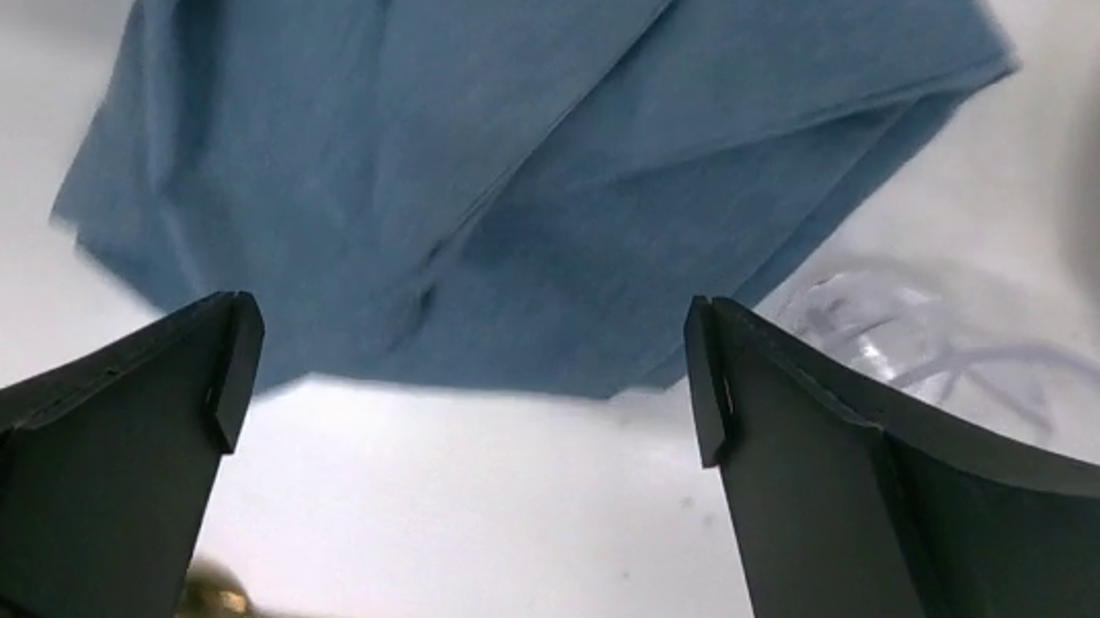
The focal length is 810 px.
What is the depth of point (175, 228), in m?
0.26
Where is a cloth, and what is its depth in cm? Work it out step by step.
Position in the image: (534, 29)
Edge pixels: (120, 59), (1008, 59)
Size in the image = 1008 - 120 = 888 px
True size ~ 25.5 cm
Distance from the camera = focal length * true size / size in the image = 810 * 25.5 / 888 = 23.3 cm
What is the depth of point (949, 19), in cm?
22.6
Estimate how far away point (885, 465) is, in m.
0.08
